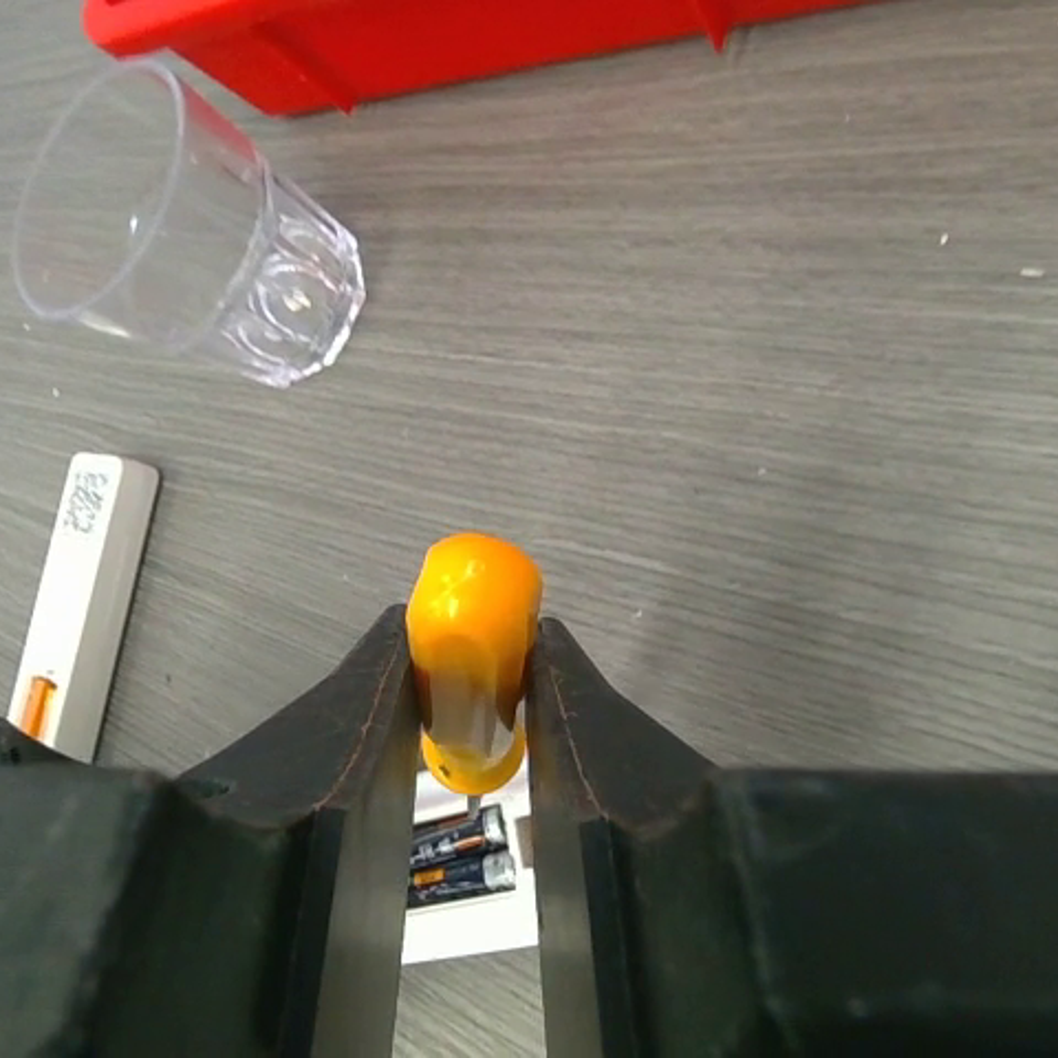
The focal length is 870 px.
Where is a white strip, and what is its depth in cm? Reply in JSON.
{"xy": [89, 591], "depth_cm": 33.1}
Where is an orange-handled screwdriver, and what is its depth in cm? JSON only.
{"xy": [477, 607], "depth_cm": 10.6}
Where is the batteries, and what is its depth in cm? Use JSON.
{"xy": [459, 845], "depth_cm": 22.6}
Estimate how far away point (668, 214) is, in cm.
25.0
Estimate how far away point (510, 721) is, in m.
0.130
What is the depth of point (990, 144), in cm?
20.6
